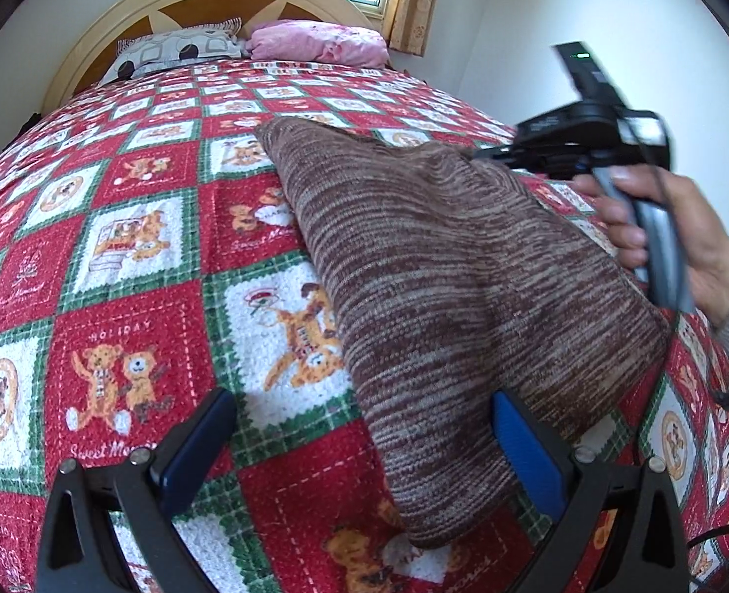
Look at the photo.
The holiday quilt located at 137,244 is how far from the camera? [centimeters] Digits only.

14.3

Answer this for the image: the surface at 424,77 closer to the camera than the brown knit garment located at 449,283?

no

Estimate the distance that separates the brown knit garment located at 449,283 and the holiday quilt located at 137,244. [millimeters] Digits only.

172

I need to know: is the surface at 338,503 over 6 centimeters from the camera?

yes

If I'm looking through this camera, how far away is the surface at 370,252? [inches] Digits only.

4.4

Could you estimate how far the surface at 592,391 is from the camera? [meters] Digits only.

0.106

